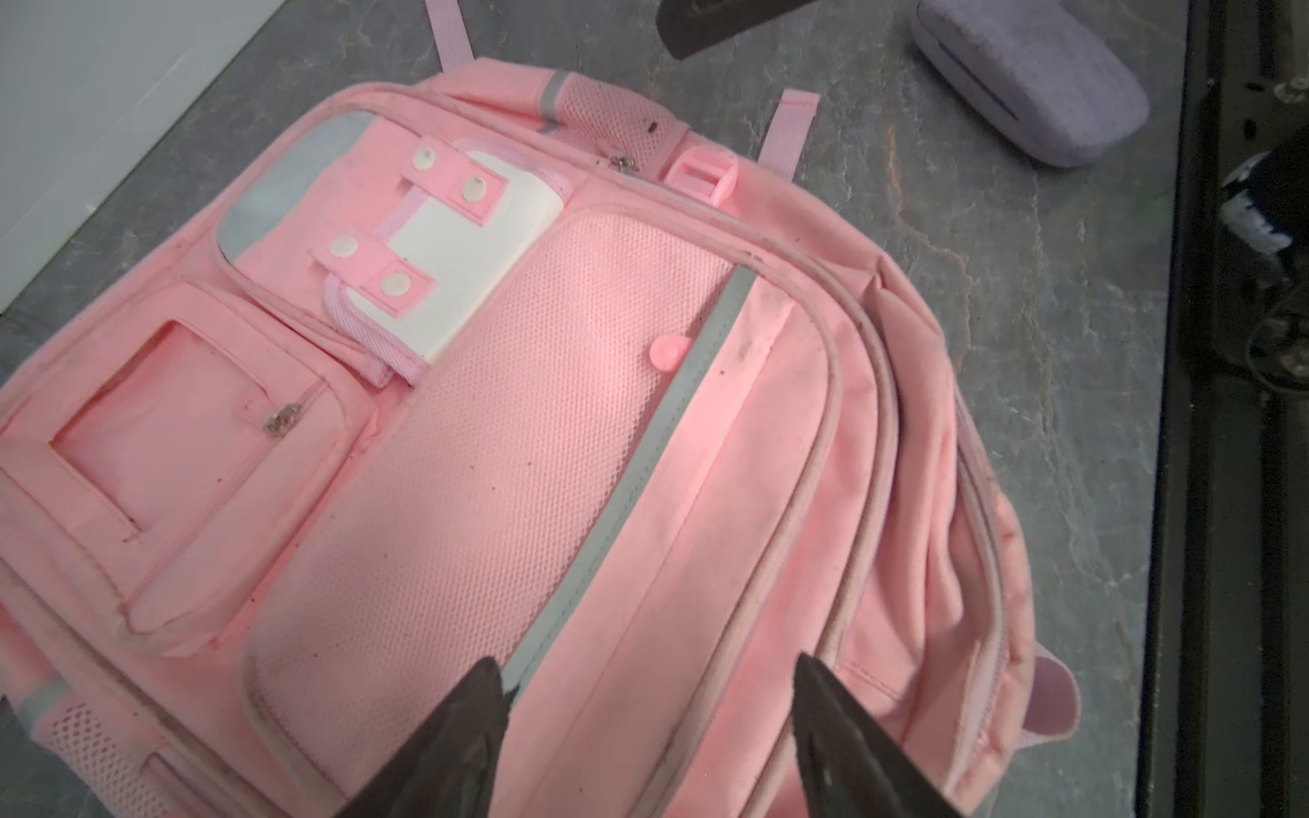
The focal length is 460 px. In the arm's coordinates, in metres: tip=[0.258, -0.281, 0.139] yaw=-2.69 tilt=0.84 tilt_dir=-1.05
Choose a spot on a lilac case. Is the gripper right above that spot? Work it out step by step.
Lilac case: pixel (1027, 77)
Where the gripper would land: (659, 656)
Gap right in the picture ≈ 0.220 m
Gap up in the picture ≈ 0.286 m
Picture right, in the arm's axes = (cos(yaw), sin(yaw)) = (cos(-2.69), sin(-2.69)) = (-0.900, -0.436)
Picture up, in the arm's axes = (-sin(yaw), cos(yaw)) = (0.436, -0.900)
Move = gap right · picture right + gap up · picture up = 0.220 · (-0.900, -0.436) + 0.286 · (0.436, -0.900) = (-0.073, -0.353) m
Target = tip + move = (0.258, -0.281) + (-0.073, -0.353) = (0.185, -0.634) m
Distance to move = √((-0.073)² + (-0.353)²) = 0.360 m
Lined up (within 0.02 m)? 0.360 ≥ 0.02, so no
